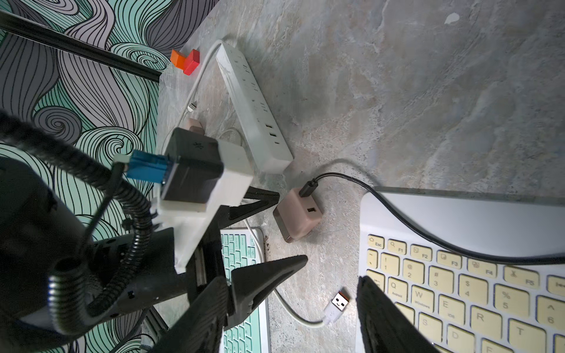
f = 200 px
Input: How far forward until the jaws are level with the loose USB plug at x=337, y=301?
[1] 257 millimetres
[2] 64 millimetres
[3] 128 millimetres
Output: 2
Input: How far left or right of the fingertips is the strip at x=253, y=104?
[1] 47 millimetres to the left
[2] 47 millimetres to the right
Output: 1
Input: I'd like the distance from the camera to the strip at x=253, y=104.
[1] 398 millimetres
[2] 260 millimetres
Output: 2
Input: how much do i slide the jaws over and up or down so they're lined up on the loose USB plug at x=337, y=301
[1] 49 millimetres to the right and 108 millimetres down
[2] 49 millimetres to the left and 108 millimetres down
[3] 49 millimetres to the left and 108 millimetres up
[4] 49 millimetres to the right and 108 millimetres up
Output: 1
Input: Using the camera on the wrist, should the hand be nudged up or down to point right at the strip at x=253, y=104?
[1] down
[2] up
Output: 2
